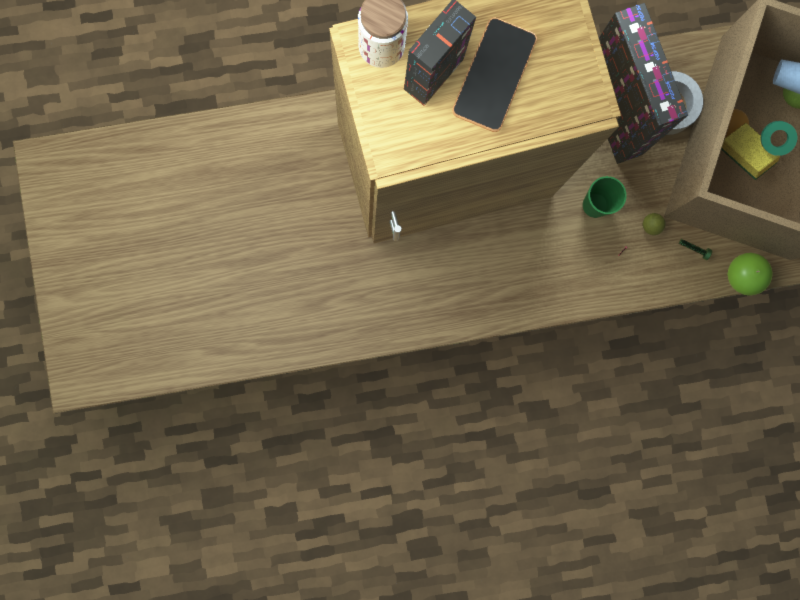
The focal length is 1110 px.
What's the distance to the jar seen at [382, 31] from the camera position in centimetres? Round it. 144 centimeters.
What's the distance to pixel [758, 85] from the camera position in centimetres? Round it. 218 centimeters.
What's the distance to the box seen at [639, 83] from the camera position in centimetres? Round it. 187 centimeters.
